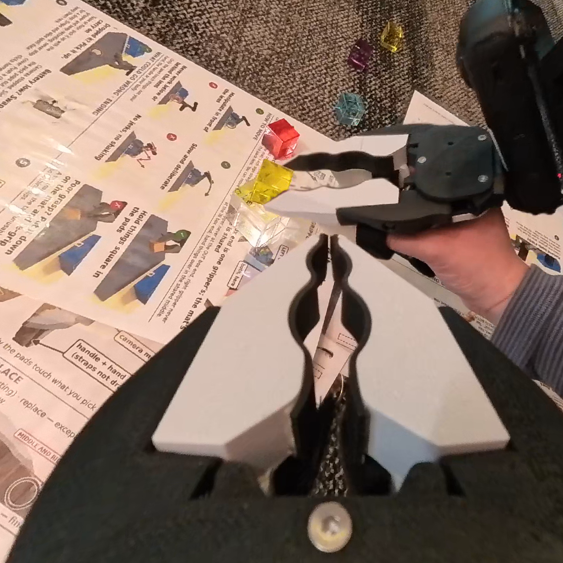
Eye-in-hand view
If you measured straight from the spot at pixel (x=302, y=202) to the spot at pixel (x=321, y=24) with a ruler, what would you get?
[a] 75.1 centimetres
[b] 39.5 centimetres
[b]

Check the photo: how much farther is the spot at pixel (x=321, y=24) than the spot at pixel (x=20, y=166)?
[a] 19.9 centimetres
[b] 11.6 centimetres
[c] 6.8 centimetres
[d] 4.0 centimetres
[a]

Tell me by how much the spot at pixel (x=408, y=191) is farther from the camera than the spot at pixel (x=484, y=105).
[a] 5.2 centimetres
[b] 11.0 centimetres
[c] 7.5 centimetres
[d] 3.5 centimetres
[a]

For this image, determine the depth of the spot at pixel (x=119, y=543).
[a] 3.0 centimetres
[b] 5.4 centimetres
[b]

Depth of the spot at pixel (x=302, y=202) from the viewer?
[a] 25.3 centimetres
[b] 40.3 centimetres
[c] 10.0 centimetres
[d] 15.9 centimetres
[a]

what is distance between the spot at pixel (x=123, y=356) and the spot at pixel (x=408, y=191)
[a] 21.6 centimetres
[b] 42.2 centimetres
[a]

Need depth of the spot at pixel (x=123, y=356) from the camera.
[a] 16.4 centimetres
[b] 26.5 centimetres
[b]

